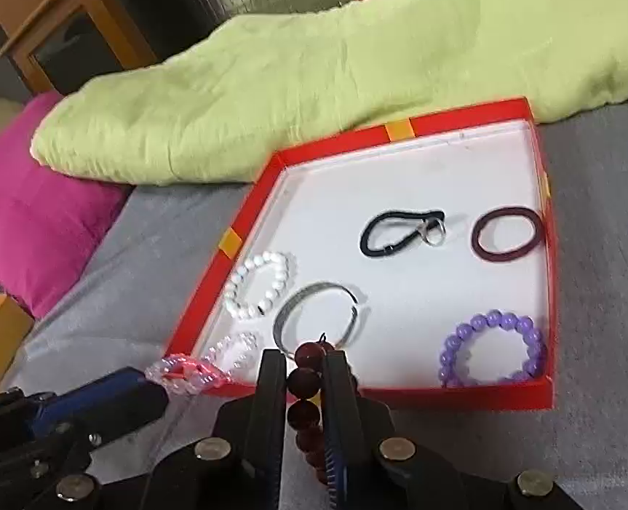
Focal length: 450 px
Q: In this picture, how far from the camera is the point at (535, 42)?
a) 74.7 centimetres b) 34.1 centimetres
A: b
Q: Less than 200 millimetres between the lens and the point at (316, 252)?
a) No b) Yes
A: a
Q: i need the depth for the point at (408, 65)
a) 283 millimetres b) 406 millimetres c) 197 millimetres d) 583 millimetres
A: b
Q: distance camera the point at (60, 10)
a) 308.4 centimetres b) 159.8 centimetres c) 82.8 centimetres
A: c
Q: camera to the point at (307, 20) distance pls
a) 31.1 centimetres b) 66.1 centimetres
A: b
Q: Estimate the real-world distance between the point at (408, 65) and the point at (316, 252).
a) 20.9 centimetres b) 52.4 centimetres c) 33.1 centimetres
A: a
